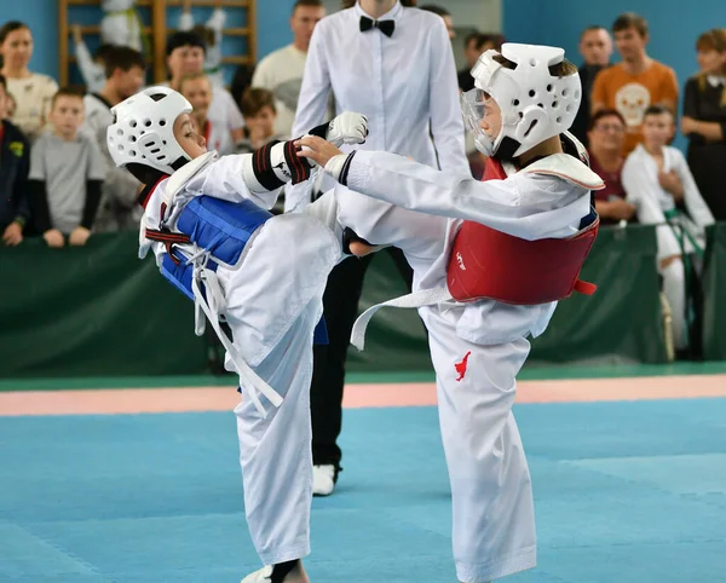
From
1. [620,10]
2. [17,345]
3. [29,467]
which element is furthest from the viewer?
[620,10]

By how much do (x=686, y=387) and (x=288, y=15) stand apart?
11291 millimetres

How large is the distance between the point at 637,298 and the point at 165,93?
10.0 meters

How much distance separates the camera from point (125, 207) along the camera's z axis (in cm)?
1547

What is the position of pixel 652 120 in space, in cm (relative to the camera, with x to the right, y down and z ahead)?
(228, -135, 1655)

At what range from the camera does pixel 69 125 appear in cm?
1448

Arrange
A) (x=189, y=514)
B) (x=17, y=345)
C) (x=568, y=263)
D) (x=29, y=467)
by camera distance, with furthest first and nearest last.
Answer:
(x=17, y=345), (x=29, y=467), (x=189, y=514), (x=568, y=263)

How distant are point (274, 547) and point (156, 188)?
1.14m

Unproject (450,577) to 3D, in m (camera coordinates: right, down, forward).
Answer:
(0.28, 0.93, 6.82)

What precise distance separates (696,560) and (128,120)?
246cm

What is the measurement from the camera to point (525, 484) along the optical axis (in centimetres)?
606

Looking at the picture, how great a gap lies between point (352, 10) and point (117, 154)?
318 cm

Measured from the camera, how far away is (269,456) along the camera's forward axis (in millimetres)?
6215

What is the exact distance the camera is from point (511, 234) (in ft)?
18.3

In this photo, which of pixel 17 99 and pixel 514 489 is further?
pixel 17 99

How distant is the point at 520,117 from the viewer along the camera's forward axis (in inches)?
223

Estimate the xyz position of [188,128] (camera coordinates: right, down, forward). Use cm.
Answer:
(-53, -49, 637)

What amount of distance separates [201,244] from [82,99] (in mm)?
8745

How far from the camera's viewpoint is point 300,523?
20.6ft

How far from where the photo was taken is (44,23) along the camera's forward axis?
22763 mm

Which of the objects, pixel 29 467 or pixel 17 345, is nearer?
pixel 29 467

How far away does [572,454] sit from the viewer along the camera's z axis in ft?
34.4

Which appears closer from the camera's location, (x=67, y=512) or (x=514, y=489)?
(x=514, y=489)
